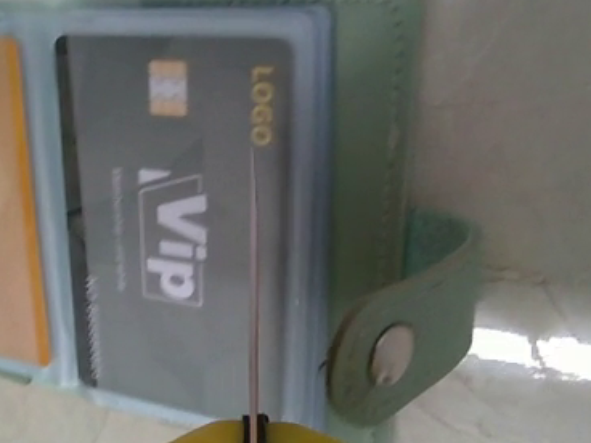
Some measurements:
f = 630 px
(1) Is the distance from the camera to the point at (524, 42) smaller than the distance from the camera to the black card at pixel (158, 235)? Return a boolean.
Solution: true
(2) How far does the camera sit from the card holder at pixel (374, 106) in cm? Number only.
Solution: 12.3
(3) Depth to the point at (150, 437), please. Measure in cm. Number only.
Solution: 16.9
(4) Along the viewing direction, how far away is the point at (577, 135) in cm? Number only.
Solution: 11.5
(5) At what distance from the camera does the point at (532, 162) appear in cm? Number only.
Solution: 11.8
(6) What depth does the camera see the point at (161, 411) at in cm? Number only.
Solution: 15.2
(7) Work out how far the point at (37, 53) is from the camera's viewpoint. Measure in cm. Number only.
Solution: 13.8
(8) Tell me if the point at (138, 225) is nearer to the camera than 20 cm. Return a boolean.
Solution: true
